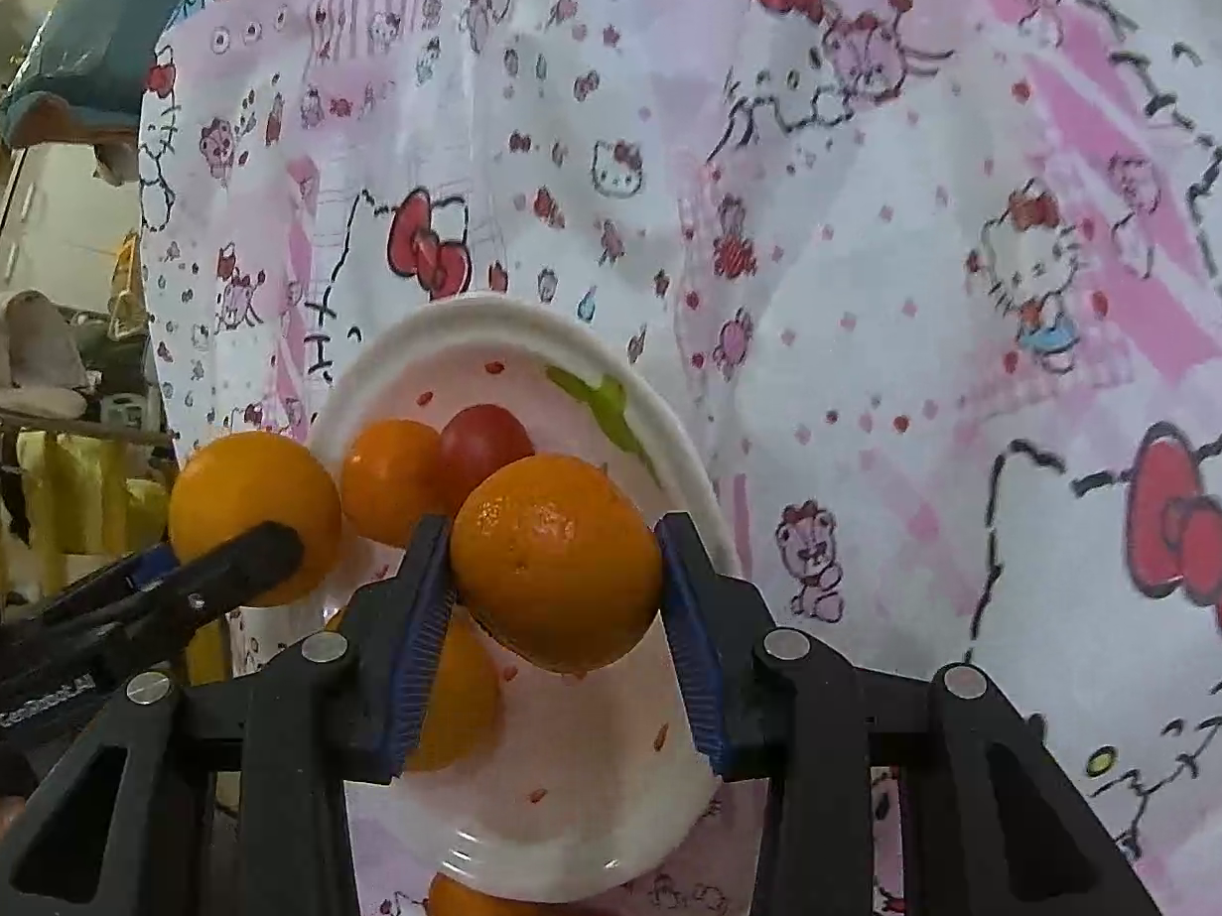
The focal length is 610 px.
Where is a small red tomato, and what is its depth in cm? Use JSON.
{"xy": [482, 439], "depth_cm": 17.9}
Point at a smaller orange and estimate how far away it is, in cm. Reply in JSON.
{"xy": [394, 461], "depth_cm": 19.0}
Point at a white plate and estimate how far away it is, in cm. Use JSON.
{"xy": [593, 780], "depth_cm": 15.6}
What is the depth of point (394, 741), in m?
0.065
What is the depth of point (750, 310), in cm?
14.6
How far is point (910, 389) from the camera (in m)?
0.118
